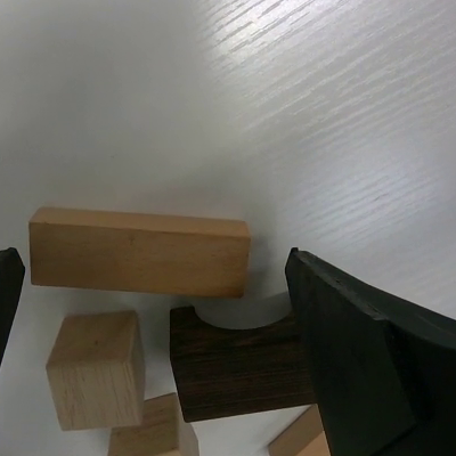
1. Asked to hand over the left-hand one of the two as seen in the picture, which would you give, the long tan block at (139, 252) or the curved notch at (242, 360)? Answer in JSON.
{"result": "the long tan block"}
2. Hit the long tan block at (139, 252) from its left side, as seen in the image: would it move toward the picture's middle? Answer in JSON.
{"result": "yes"}
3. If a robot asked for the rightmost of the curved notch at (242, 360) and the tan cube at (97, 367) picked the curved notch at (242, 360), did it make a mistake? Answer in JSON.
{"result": "no"}
